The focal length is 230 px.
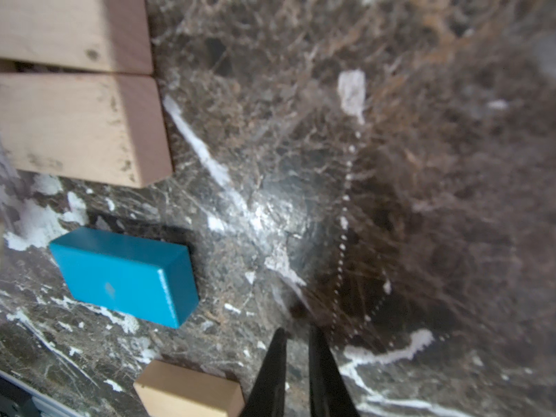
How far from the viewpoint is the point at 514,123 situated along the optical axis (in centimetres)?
4.9

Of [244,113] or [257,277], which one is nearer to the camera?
[244,113]

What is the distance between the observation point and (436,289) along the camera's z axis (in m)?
0.07

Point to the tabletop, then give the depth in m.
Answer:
[434,180], 0.060 m

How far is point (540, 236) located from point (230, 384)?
0.14 m

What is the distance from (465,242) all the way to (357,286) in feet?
0.12

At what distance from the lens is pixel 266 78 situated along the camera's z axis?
0.07 m

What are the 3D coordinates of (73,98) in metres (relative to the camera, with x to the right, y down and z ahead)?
(-0.058, -0.029, 0.072)

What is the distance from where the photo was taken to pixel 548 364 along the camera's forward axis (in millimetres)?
67

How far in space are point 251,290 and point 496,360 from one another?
0.09 m

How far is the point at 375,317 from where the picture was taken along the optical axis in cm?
8.2

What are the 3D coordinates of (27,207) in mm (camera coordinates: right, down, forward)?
(-129, 0, 132)

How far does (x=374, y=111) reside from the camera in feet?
0.19

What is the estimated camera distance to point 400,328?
3.17 inches

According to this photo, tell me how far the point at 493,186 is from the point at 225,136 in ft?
0.25

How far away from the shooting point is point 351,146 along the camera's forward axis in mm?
64

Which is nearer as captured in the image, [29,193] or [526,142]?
[526,142]

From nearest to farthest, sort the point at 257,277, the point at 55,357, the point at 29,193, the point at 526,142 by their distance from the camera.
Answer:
the point at 526,142 < the point at 257,277 < the point at 29,193 < the point at 55,357
